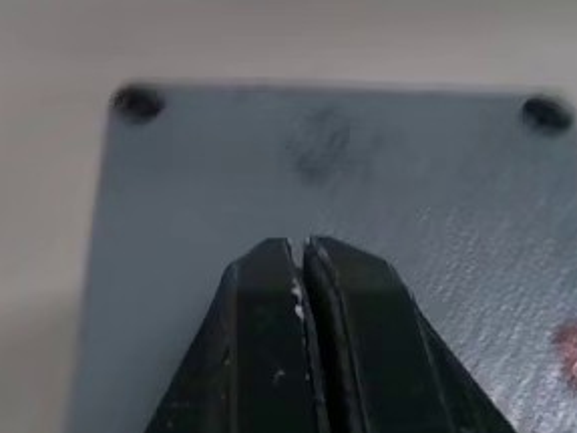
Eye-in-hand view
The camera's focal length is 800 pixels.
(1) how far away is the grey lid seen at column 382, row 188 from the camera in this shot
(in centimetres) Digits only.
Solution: 11.3
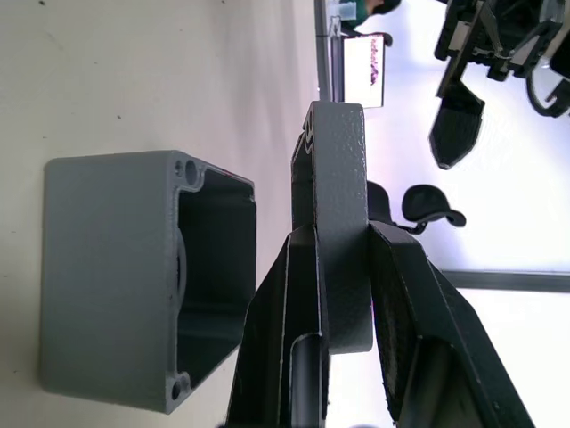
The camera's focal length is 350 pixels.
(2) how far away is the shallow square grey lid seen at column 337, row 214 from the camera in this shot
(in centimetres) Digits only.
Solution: 9.5
